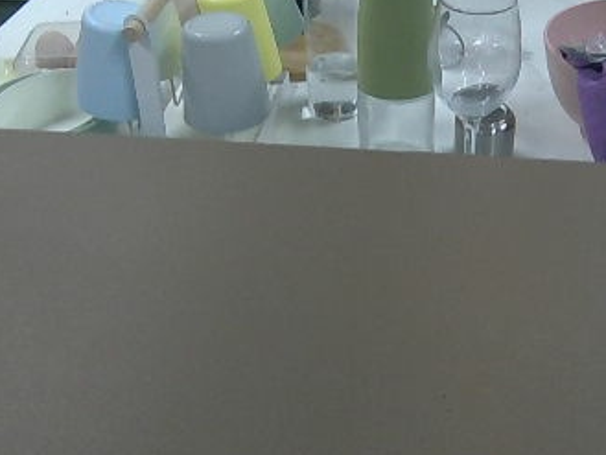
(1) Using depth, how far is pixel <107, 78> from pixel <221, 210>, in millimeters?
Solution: about 202 millimeters
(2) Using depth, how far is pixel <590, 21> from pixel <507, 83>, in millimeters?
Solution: about 251 millimeters
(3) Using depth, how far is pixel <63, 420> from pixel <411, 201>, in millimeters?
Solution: about 264 millimeters
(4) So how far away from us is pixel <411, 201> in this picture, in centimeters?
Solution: about 59.4 centimeters
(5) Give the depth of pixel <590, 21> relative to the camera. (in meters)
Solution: about 0.851 meters
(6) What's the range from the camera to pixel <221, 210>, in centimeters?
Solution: about 60.0 centimeters
